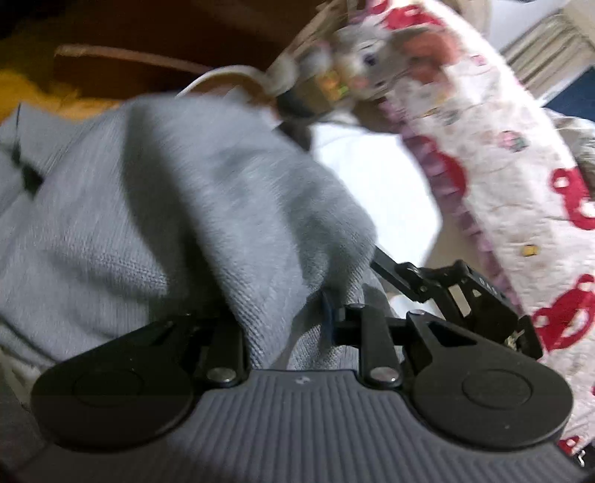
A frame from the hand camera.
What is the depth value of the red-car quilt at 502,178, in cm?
55.9

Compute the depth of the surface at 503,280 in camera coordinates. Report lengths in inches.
23.2

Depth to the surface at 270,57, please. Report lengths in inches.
14.9

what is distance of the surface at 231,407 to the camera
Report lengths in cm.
5.1

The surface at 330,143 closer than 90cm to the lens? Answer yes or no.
yes

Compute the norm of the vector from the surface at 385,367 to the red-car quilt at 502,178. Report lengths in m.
0.722

